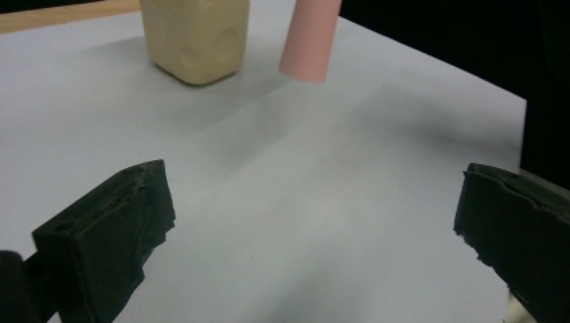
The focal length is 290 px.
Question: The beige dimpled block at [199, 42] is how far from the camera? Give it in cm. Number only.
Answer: 26.2

